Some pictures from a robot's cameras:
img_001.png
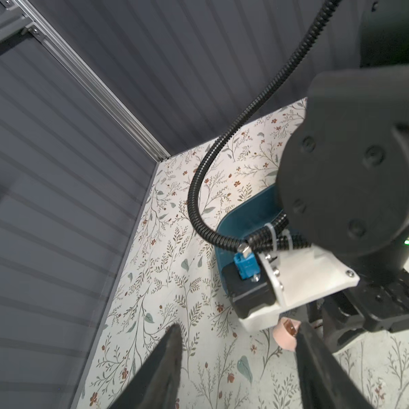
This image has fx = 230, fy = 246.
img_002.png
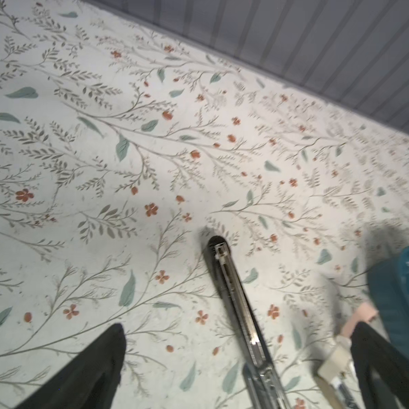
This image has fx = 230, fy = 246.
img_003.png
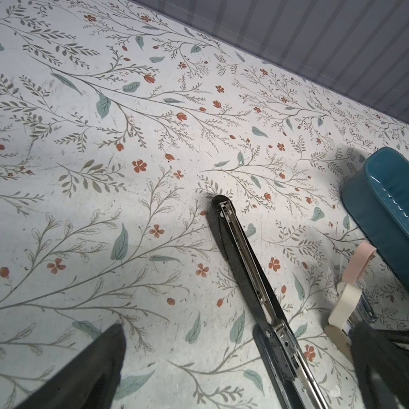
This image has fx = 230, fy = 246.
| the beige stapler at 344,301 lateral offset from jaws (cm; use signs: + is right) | 11.0 |
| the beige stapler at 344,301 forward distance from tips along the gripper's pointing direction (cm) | 10.4 |
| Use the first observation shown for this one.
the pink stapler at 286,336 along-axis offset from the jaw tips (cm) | 7.5 |
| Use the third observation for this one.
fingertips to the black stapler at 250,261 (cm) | 15.2 |
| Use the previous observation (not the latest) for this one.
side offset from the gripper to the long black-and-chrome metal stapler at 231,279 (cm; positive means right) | -0.5 |
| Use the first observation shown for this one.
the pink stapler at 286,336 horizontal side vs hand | right |
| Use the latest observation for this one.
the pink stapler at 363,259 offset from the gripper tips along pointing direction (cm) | 15.1 |
